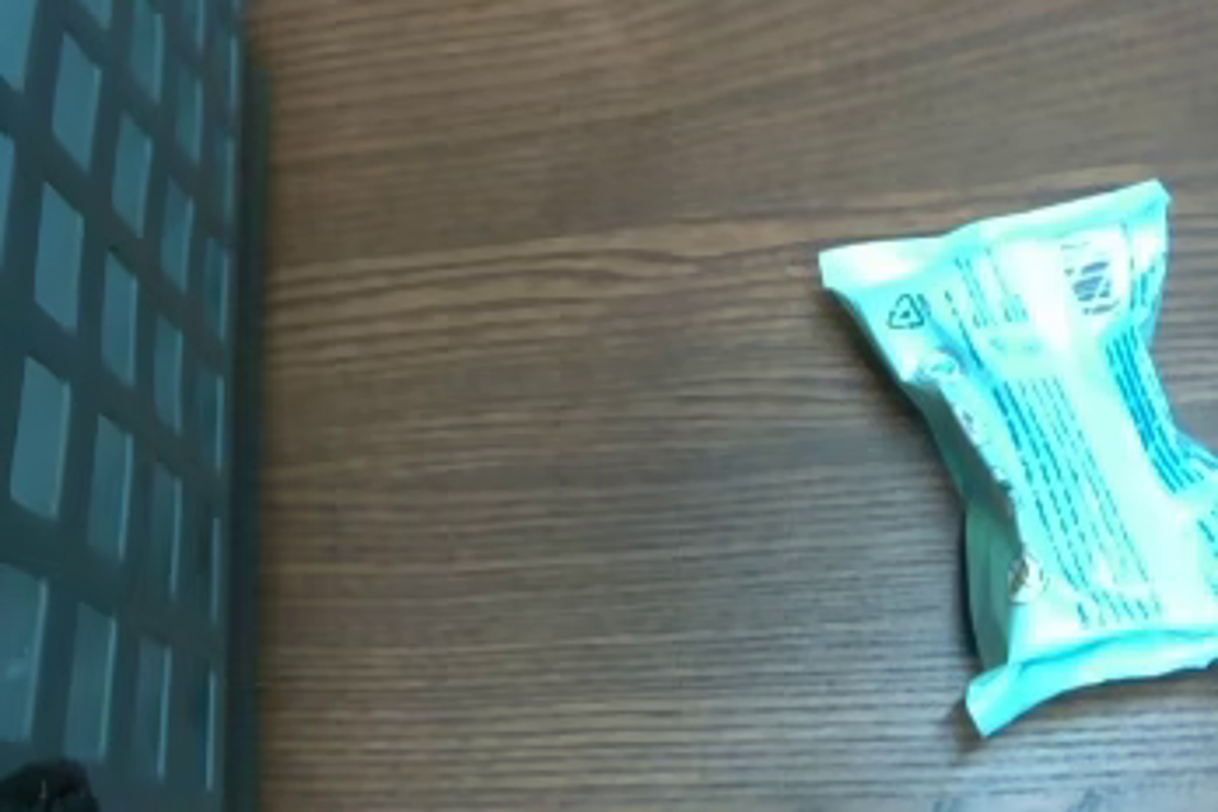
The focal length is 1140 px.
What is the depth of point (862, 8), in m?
0.35
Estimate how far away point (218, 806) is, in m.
0.24
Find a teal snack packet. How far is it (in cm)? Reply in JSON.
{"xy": [1142, 575], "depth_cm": 23.5}
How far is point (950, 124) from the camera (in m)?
0.33
